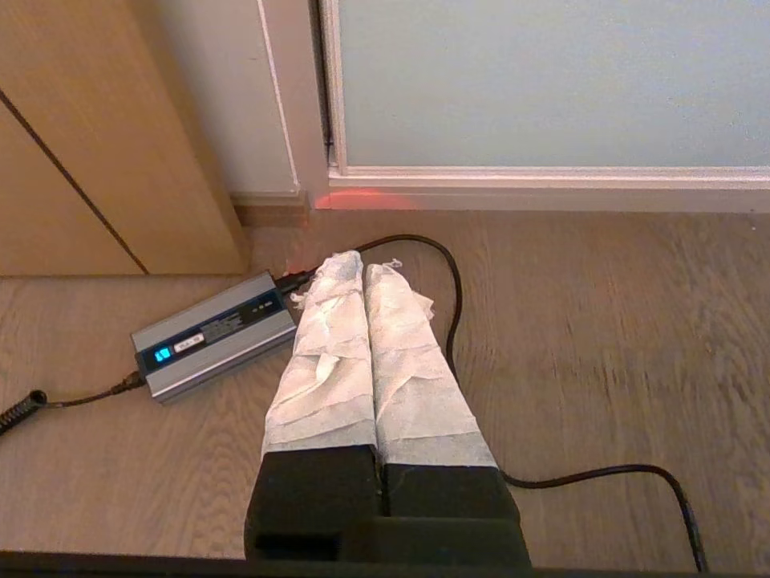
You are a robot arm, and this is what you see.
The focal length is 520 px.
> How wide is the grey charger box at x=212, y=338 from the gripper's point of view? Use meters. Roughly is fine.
0.11 meters
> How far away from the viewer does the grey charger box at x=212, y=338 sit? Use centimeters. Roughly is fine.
75 centimeters
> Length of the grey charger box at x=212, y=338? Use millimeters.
226 millimeters
